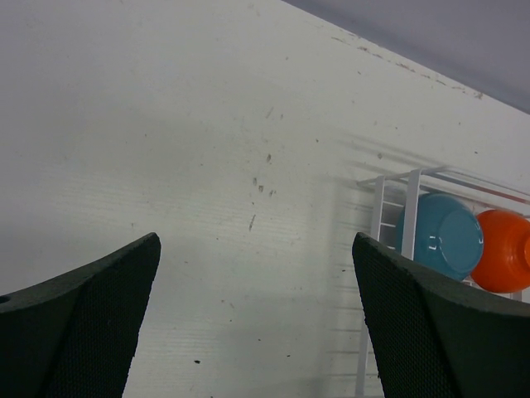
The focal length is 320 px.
What's the along-axis gap between the gripper tips and the blue bowl near [442, 236]? about 12.5cm
Ignoring left-right and up-down, how far ahead of the fingers along the gripper's pointing direction is the rack near [411, 214]? about 12.4cm
In order to align with the rack near [411, 214], should the arm translate left or right? right
Lateral shift needed to align the end effector with the blue bowl near [442, 236]? 19.9cm to the right
